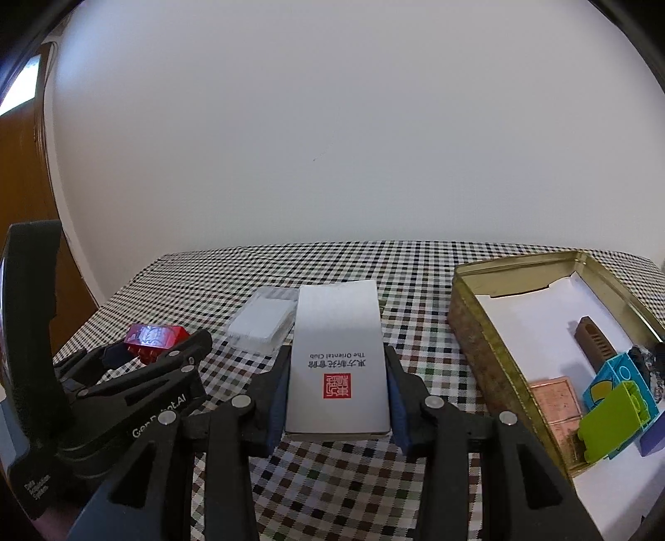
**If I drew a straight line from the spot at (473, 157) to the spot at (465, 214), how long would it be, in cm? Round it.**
9 cm.

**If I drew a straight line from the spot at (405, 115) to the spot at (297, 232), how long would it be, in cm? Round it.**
27 cm.

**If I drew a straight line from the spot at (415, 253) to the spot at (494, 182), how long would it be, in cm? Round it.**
17 cm.

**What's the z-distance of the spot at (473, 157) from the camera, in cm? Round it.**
30 cm.

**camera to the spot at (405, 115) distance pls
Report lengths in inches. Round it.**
12 in.

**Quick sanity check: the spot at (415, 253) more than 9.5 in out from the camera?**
Yes.

